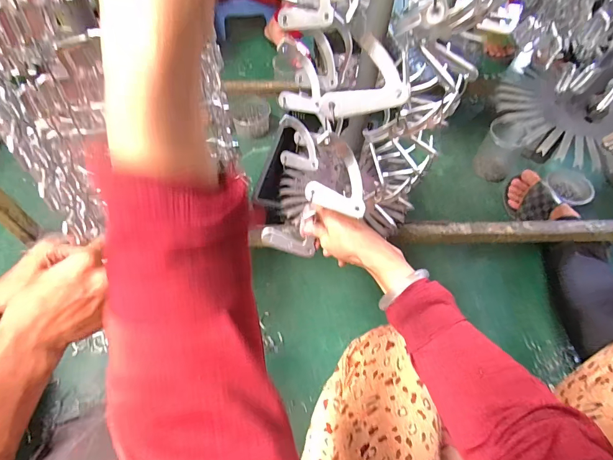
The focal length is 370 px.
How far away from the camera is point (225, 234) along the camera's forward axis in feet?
0.577

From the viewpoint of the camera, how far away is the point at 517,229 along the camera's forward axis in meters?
0.709

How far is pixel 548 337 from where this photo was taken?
0.752 meters

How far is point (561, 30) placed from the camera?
1.298 ft

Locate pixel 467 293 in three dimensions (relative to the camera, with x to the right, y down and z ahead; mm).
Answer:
(353, 139, 810)

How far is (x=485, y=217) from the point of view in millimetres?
931

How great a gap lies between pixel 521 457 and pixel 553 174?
2.849 ft

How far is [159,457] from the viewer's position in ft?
0.562

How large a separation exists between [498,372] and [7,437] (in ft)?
1.348

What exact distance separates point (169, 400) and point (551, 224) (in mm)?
781

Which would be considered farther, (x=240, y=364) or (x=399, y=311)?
(x=399, y=311)

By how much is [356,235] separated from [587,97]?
343mm

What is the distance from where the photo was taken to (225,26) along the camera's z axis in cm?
136.4

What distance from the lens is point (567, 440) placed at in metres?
0.266

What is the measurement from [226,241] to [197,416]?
0.085 metres

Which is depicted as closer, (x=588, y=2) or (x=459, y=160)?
(x=588, y=2)

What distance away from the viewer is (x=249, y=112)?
1109 millimetres

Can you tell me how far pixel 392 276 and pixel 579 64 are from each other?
0.294 meters

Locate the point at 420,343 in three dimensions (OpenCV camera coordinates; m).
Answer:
(0.111, 0.111, 0.360)

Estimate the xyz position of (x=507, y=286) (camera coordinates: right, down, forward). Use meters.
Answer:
(0.434, 0.123, 0.798)

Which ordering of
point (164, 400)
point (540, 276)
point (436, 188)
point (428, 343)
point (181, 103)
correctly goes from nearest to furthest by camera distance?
1. point (181, 103)
2. point (164, 400)
3. point (428, 343)
4. point (540, 276)
5. point (436, 188)

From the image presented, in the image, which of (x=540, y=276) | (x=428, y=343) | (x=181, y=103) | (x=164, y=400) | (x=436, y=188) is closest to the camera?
(x=181, y=103)

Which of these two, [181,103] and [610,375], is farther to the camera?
[610,375]
